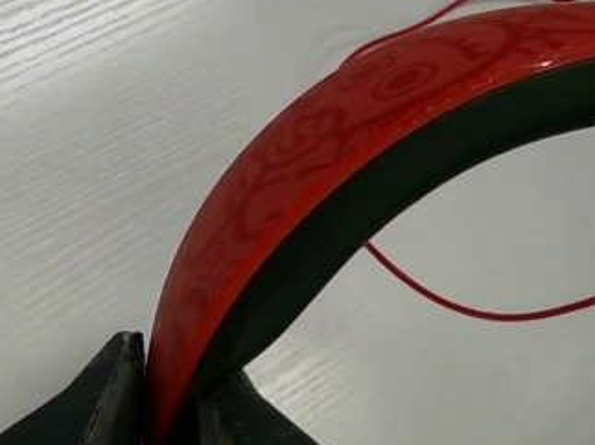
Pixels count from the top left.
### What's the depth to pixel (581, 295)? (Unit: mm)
Estimated at 443 millimeters.

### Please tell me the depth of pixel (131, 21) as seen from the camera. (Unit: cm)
32.0 centimeters.

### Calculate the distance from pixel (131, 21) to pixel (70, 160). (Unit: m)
About 0.069 meters apart.

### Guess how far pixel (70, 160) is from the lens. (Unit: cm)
30.3 centimeters, roughly.

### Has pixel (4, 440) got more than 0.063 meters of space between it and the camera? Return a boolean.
true

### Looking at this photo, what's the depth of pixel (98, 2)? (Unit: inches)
Roughly 12.3 inches from the viewpoint.

